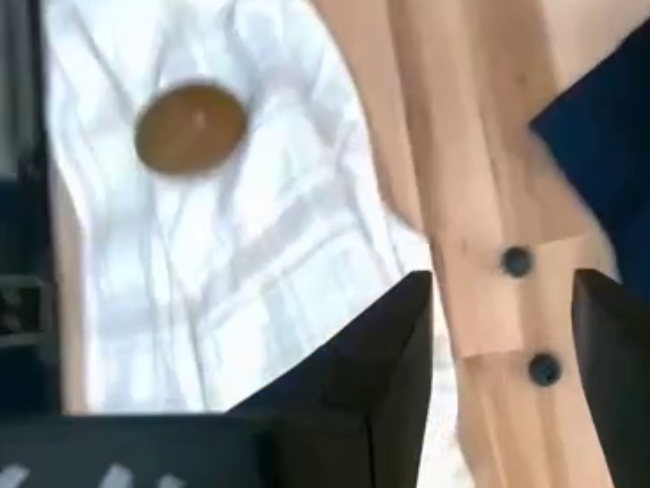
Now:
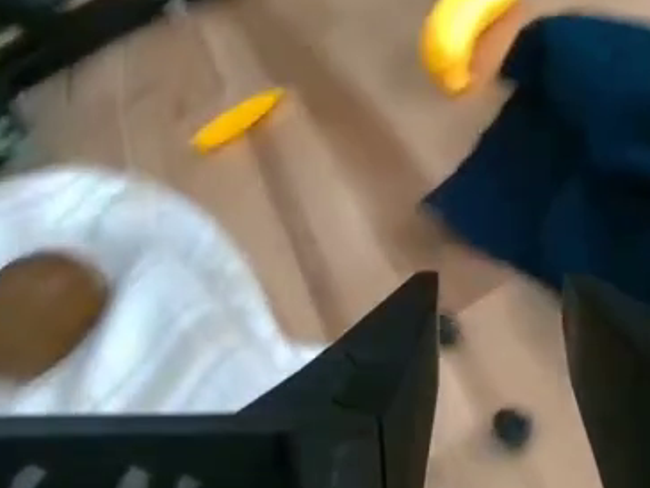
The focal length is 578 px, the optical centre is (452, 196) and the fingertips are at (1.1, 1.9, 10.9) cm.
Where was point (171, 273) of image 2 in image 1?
[294, 124]
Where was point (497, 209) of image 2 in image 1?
[606, 154]
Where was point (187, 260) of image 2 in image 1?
[309, 99]
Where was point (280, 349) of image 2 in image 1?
[380, 234]
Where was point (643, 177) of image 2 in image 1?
out of view
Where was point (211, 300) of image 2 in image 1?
[326, 162]
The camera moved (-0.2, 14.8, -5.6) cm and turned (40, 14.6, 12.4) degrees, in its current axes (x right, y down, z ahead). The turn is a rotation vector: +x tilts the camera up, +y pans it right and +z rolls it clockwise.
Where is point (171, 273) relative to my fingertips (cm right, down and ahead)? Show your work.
In image 1: (294, 124)
Lens distortion: small
With the camera's turn undone = (294, 124) rotated by (-40, -14.6, -12.4) degrees = (94, 666)
Parallax in y = 666 − 273 = 393 px
Pixels from centre = 666 − 196 = 470 px
Depth = (focal length × move down − pixels from centre × move ahead) ÷ parallax = (578 × 14.8 − 470 × (-5.6)) ÷ 393 = (8554.4 − (-2632)) ÷ 393 = 11186.4 ÷ 393 = 28.5 cm
Right of the camera = (x − centre x) × depth ÷ focal length = (171 − 452) × 28.5 ÷ 578 = -13.9 cm
Down from the camera = (y − centre y) × depth ÷ focal length = (273 − 196) × 28.5 ÷ 578 = 3.8 cm
Offset = (right, down, depth) − fingertips = (-13.9, 3.8, 28.5) − (1.1, 1.9, 10.9) = (-15.0, 1.9, 17.6) cm
Between the fingers? no
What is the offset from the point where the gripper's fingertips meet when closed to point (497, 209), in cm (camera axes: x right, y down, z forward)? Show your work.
In image 1: (606, 154)
Lens distortion: small
With the camera's turn undone = (606, 154) rotated by (-40, -14.6, -12.4) degrees = (501, 580)
Parallax in y = 580 − 209 = 371 px
Pixels from centre = 580 − 196 = 384 px
Depth = (focal length × move down − pixels from centre × move ahead) ÷ parallax = (578 × 14.8 − 384 × (-5.6)) ÷ 371 = (8554.4 − (-2150.4)) ÷ 371 = 10704.8 ÷ 371 = 28.9 cm
Right of the camera = (x − centre x) × depth ÷ focal length = (497 − 452) × 28.9 ÷ 578 = 2.2 cm
Down from the camera = (y − centre y) × depth ÷ focal length = (209 − 196) × 28.9 ÷ 578 = 0.7 cm
Offset = (right, down, depth) − fingertips = (2.2, 0.7, 28.9) − (1.1, 1.9, 10.9) = (1.1, -1.2, 18.0) cm
Between the fingers? no
